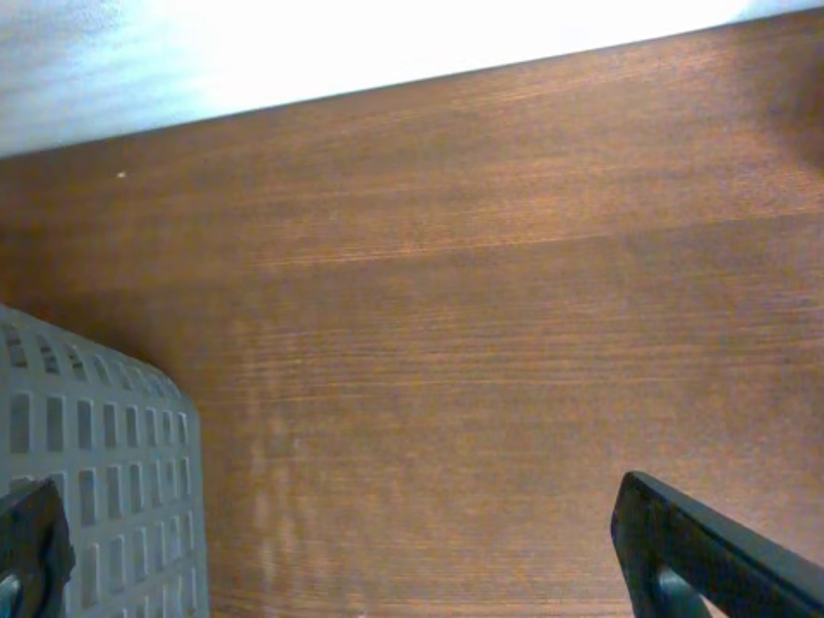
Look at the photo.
the grey slotted plastic basket at 57,411 distance from lens (cm)	28.4
the grey slotted plastic basket at 57,411 left/right of gripper	left
